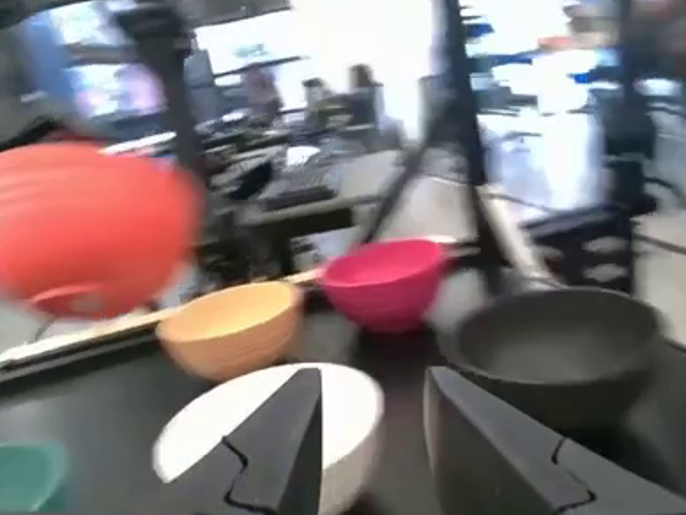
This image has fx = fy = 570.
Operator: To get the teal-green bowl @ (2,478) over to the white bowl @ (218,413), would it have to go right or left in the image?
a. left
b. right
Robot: b. right
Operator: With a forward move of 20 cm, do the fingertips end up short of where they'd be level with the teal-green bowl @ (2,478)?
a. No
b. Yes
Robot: b. Yes
